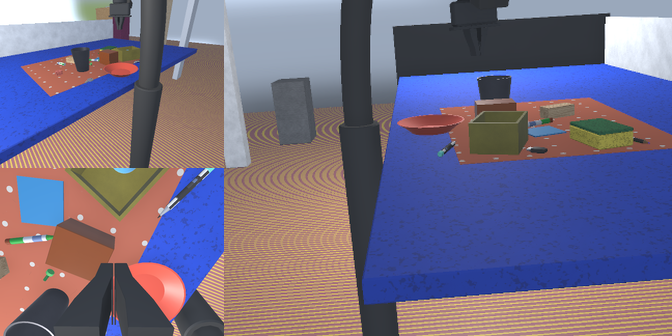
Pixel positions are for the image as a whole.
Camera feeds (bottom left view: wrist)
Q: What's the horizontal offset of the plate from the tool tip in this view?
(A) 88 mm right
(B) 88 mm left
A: A
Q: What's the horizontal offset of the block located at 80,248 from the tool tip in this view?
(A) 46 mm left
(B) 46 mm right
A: A
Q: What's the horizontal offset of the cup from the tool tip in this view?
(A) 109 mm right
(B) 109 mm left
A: B
